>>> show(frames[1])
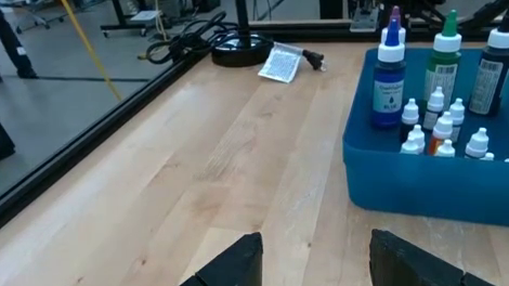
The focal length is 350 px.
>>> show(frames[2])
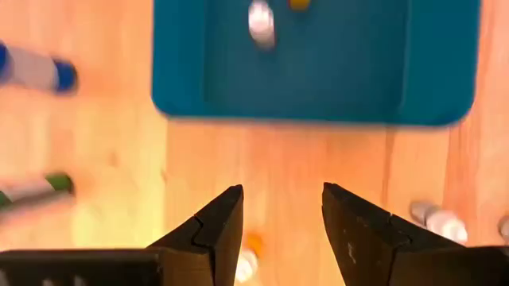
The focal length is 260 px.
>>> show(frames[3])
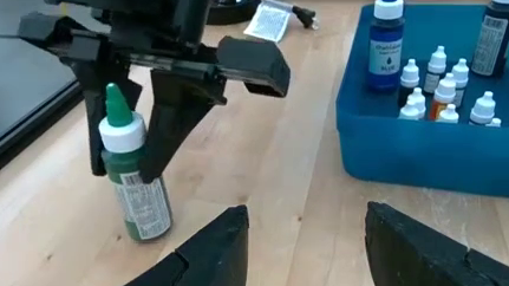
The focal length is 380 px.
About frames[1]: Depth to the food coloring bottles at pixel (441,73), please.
39.9 cm.
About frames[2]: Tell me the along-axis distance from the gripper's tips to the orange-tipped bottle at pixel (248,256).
8.1 cm.
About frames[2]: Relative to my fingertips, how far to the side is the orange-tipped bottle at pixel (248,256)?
1.8 cm left.
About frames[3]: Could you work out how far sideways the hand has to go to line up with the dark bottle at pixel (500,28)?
24.2 cm right.
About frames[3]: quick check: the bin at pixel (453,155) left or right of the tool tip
Right.
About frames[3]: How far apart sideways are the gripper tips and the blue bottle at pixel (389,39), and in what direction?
11.4 cm right.
